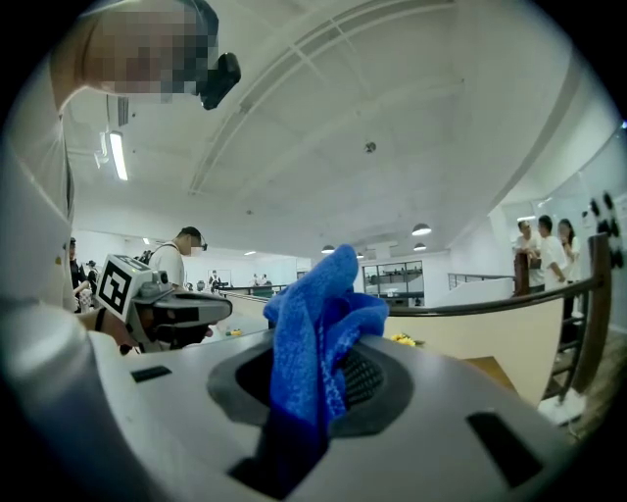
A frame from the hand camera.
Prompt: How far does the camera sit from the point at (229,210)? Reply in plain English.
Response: The camera is 3.60 m from the point at (229,210).

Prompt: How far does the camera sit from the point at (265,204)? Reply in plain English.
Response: The camera is 4.07 m from the point at (265,204).

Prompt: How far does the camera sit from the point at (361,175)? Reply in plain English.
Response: The camera is 3.13 m from the point at (361,175).

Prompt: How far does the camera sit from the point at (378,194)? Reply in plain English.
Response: The camera is 3.69 m from the point at (378,194).

